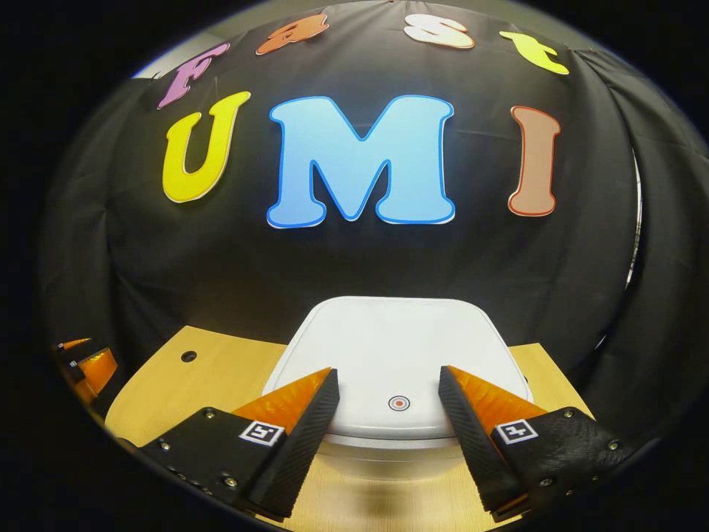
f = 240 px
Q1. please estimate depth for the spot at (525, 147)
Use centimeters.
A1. 33.5 centimeters

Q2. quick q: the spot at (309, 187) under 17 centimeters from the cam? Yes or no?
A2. no

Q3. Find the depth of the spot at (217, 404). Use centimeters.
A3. 37.5 centimeters

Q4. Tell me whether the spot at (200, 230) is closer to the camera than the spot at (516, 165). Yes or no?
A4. no

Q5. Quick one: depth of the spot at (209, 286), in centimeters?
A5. 53.7 centimeters

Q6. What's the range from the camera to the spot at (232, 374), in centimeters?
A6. 47.0 centimeters

